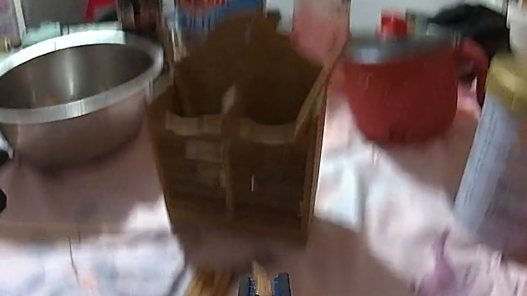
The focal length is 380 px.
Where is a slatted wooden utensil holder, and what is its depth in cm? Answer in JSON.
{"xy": [235, 120], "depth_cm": 29.3}
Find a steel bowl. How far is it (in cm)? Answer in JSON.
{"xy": [59, 82], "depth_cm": 53.7}
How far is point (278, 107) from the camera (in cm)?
32.4
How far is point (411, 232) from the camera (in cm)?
36.0
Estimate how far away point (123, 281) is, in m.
0.318
